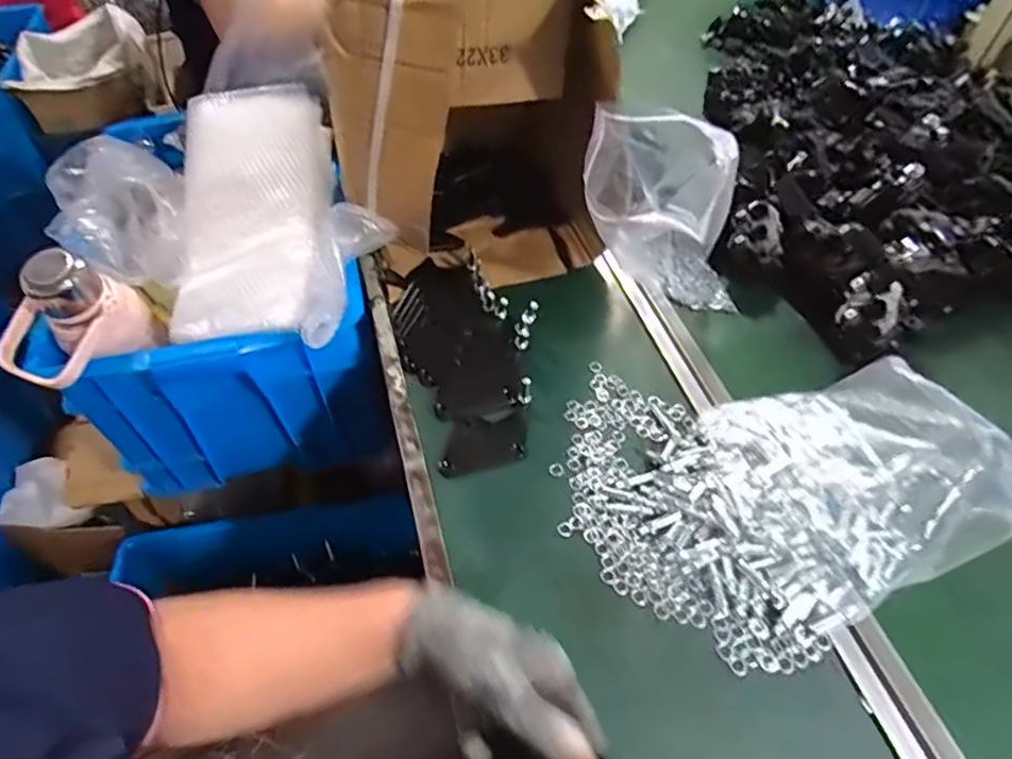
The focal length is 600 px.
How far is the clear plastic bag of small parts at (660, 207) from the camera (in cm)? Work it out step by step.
Edge pixels: (673, 109), (674, 301)
Actual span ≈ 19.2 cm
Span in the image = √((674 - 673)² + (301 - 109)²) = 192 px
Distance from the camera = focal length · actual span / span in the image = 600 · 19.2 / 192 = 60.0 cm
